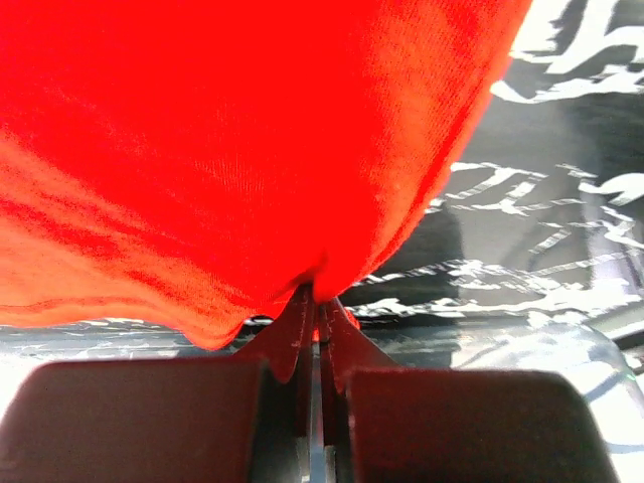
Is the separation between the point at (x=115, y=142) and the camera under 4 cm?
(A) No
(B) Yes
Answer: (A)
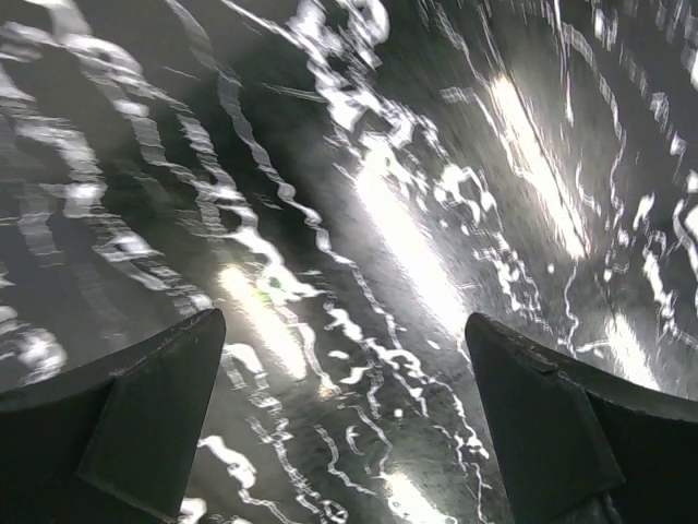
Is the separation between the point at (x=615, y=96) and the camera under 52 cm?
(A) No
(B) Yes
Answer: (B)
